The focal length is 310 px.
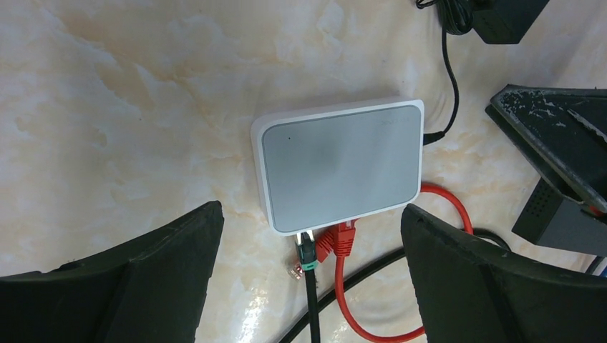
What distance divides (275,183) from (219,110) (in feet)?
0.17

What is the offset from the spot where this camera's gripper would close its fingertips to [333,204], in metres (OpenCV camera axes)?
(0.015, 0.000, 0.039)

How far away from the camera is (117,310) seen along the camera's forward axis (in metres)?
0.07

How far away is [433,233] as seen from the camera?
110mm

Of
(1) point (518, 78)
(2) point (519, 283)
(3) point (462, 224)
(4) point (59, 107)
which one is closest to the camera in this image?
(2) point (519, 283)

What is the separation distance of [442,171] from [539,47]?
11.6 cm

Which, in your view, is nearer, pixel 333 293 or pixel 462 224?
pixel 333 293

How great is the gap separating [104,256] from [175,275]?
23 millimetres

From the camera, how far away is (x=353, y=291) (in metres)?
0.26

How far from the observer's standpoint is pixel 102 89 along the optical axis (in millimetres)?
147

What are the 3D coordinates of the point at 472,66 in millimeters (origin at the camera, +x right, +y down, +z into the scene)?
(115, -74, 215)

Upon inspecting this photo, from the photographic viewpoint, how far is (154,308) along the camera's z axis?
0.283ft

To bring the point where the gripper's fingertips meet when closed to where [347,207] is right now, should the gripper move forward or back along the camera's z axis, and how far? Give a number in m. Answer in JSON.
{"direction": "forward", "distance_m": 0.043}

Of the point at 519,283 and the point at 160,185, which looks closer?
the point at 519,283

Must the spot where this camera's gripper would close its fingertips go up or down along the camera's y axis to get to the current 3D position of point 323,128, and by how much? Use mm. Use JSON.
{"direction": "up", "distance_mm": 43}

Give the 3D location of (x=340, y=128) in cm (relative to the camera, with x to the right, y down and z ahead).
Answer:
(1.8, -2.4, 17.4)

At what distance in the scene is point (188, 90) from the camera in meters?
0.16

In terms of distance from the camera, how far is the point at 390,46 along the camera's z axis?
18.9cm

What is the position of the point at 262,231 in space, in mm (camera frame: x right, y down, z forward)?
(-31, 40, 206)

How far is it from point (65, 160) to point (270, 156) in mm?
102

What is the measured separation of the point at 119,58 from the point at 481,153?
25.4 cm

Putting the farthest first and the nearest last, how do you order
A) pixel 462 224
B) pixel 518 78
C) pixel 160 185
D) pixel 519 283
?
pixel 462 224, pixel 518 78, pixel 160 185, pixel 519 283

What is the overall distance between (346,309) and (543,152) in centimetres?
16.9

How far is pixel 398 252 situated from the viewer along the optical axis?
0.26 m

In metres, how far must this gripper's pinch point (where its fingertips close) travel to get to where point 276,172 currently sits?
0.03

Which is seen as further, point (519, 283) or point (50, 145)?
point (50, 145)

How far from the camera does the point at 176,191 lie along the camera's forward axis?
0.581 ft
